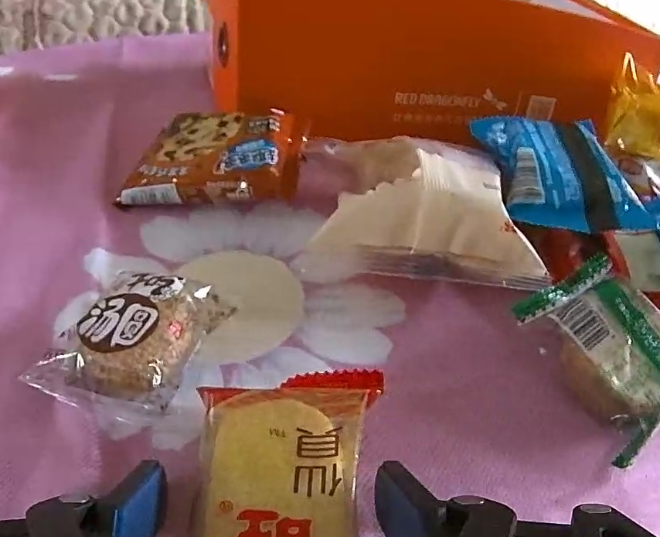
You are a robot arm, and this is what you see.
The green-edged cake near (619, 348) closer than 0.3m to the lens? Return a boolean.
True
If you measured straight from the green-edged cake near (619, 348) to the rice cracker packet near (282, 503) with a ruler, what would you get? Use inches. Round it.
Roughly 5in
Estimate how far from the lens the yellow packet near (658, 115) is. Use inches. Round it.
Roughly 12in
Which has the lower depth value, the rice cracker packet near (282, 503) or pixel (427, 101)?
The rice cracker packet near (282, 503)
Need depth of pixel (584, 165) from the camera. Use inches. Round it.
Roughly 10in
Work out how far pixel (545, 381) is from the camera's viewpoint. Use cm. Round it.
Roughly 21cm
